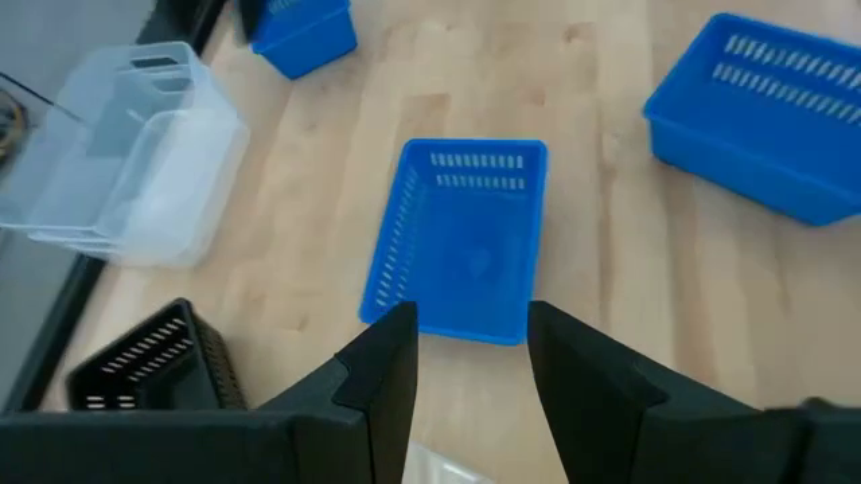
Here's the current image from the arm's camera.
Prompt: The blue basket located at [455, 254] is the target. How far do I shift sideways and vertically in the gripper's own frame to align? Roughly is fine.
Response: 1 centimetre right; 7 centimetres down

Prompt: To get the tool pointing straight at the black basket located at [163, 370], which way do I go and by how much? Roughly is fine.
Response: 24 centimetres left; 17 centimetres down

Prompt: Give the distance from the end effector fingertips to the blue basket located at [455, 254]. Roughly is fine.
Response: 25 centimetres

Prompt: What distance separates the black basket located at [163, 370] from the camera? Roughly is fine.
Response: 37 centimetres

